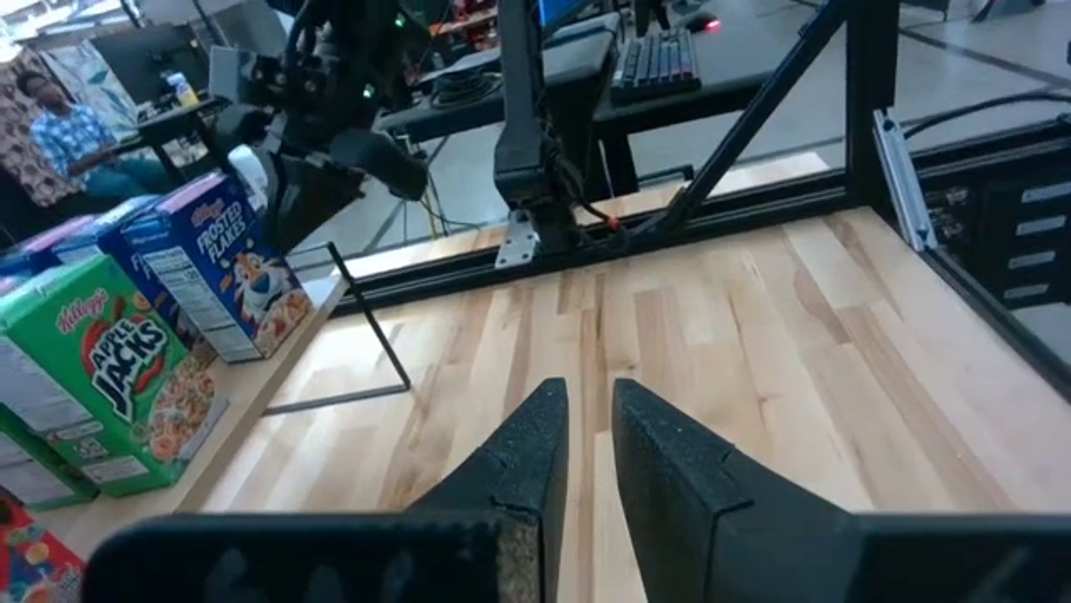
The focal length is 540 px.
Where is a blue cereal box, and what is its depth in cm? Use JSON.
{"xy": [228, 278], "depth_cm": 38.0}
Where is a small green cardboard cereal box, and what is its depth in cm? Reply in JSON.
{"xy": [106, 386], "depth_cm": 28.6}
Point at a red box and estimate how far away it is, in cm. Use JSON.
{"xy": [42, 570], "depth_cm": 24.5}
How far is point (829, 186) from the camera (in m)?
0.65
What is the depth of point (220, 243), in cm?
37.9
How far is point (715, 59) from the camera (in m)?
1.05
